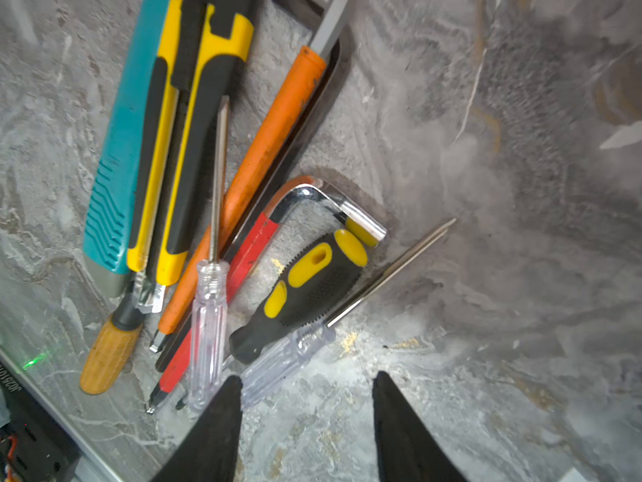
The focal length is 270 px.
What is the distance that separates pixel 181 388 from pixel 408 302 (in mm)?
153

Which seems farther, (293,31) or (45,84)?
(45,84)

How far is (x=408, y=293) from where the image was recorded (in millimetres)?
126

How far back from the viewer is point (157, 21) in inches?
4.54

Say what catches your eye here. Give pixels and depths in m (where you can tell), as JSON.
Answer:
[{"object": "black-and-yellow-handled screwdriver", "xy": [310, 283], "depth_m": 0.110}, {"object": "clear-handled screwdriver", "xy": [289, 354]}, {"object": "yellow-and-black utility knife", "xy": [202, 125], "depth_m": 0.116}, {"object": "teal utility knife", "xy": [122, 146], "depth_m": 0.132}, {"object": "chrome hex key", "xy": [297, 190], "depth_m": 0.121}]

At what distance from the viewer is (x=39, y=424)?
207mm

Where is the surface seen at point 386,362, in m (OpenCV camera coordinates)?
(0.031, 0.055, 0.134)

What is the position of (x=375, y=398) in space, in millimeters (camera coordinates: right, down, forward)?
(18, 50, 94)

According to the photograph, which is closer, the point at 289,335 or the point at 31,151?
the point at 289,335

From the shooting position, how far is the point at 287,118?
0.363 feet

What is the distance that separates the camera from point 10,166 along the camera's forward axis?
0.18 m

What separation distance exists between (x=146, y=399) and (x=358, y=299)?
0.17 m

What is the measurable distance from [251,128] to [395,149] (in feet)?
0.23

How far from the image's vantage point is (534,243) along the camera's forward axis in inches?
4.36

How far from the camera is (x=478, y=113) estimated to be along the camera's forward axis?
0.352 feet

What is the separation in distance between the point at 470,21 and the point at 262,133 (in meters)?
0.09

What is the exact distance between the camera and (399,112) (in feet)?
0.37

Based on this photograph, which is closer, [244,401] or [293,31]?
[293,31]
